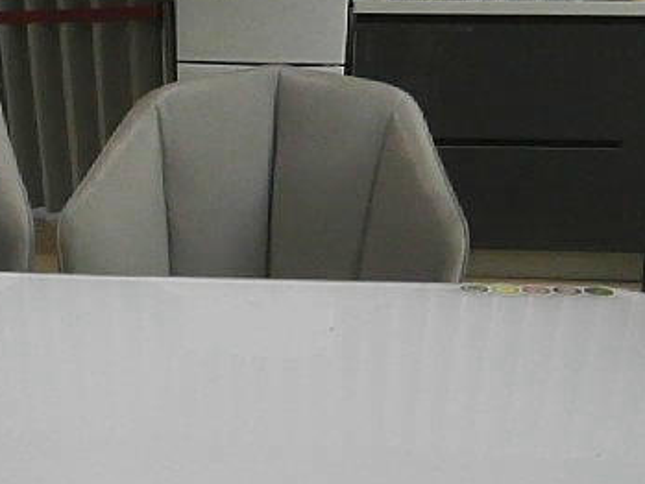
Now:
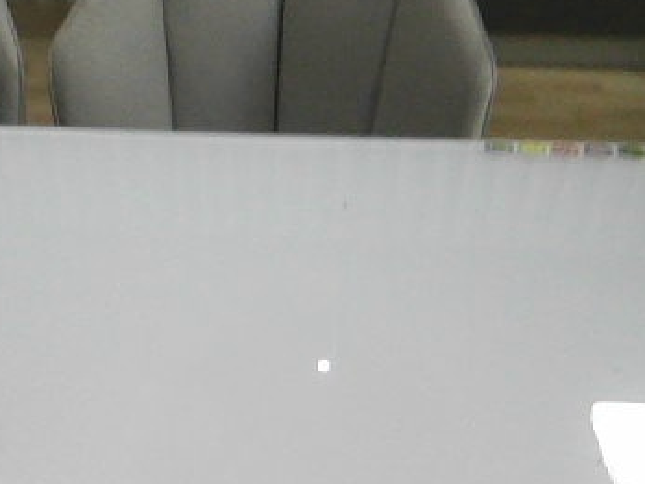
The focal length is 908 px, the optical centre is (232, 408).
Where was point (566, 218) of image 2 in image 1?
[543, 340]
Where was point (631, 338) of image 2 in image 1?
[613, 433]
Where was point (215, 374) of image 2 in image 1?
[208, 458]
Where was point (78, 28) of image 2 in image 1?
[85, 199]
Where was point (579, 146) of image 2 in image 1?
[549, 287]
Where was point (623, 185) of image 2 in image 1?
[595, 316]
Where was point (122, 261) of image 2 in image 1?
[120, 370]
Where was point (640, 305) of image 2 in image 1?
[619, 407]
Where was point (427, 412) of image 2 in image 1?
out of view
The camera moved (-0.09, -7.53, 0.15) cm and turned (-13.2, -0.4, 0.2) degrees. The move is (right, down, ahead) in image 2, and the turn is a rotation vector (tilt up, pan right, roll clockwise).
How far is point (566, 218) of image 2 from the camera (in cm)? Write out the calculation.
Same point in image 1: (543, 340)
Lens distortion: small
Without the rotation = (543, 340) rotated by (13.2, 0.4, -0.2) degrees = (564, 120)
Shift in y = 120 − 218 = -98 px
Pixels from centre = 120 − 408 = -288 px
Depth = (focal length × move down − pixels from centre × move ahead) / shift = (908 × (-7.53) − (-288) × 0.15) / (-98) = (-6837.24 − (-43.2)) / (-98) = -6794.04 / (-98) = 69.3 cm
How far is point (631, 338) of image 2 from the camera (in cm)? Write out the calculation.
Same point in image 1: (613, 433)
Lens distortion: small
Without the rotation = (613, 433) rotated by (13.2, 0.4, -0.2) degrees = (628, 220)
Shift in y = 220 − 338 = -118 px
Pixels from centre = 220 − 408 = -188 px
Depth = (focal length × move down − pixels from centre × move ahead) / shift = (908 × (-7.53) − (-188) × 0.15) / (-118) = (-6837.24 − (-28.2)) / (-118) = -6809.04 / (-118) = 57.7 cm
